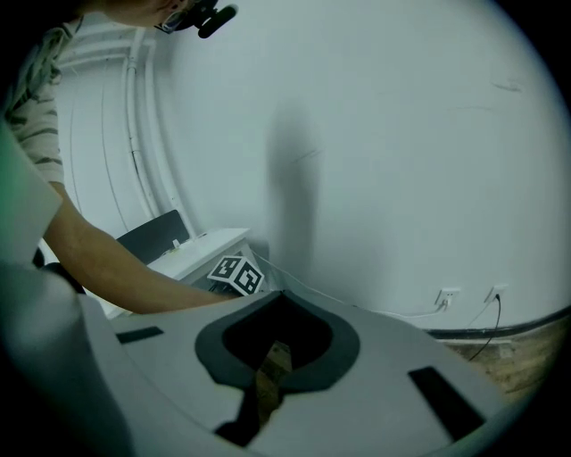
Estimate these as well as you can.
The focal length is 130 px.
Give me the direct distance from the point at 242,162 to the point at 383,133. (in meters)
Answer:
about 0.588 m
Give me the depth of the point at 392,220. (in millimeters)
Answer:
about 365 mm
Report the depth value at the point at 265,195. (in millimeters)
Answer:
about 632 mm
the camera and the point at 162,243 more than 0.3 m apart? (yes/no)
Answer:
yes
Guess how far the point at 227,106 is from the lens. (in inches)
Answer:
about 20.0 in
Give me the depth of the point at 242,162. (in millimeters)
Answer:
about 616 mm
